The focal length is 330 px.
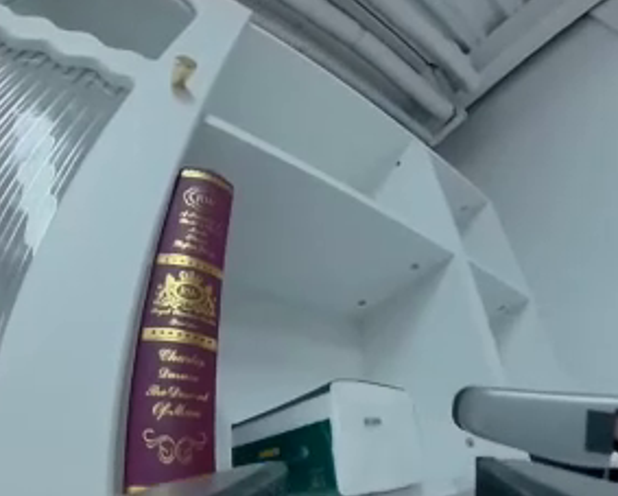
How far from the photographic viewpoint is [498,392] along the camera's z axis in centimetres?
12.9

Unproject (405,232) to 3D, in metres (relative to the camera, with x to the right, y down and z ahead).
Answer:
(0.130, -0.023, 0.441)

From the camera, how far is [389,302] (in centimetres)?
56.6

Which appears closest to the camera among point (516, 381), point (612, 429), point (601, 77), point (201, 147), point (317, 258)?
point (612, 429)

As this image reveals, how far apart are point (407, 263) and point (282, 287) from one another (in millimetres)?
200

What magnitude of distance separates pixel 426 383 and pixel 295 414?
300 millimetres

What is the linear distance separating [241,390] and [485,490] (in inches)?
16.04

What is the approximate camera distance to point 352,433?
18.6cm

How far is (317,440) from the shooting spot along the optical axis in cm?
18.9

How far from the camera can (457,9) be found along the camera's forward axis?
1.292 metres

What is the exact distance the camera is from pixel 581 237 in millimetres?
826

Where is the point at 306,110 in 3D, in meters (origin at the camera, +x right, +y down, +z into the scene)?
(-0.009, -0.264, 0.632)

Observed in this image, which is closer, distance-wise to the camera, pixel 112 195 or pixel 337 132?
pixel 112 195

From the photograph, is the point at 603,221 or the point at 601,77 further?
the point at 601,77

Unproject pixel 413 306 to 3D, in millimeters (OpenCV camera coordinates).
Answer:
(170, 95, 515)

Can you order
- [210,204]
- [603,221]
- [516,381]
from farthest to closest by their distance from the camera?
[603,221], [516,381], [210,204]

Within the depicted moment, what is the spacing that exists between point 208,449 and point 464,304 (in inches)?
15.62

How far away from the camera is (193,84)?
0.307 meters

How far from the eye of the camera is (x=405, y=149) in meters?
0.697

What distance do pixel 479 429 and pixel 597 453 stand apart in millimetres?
57

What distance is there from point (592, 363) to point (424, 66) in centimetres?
148.9

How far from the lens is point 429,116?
1.319 metres

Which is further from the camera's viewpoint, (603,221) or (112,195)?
(603,221)
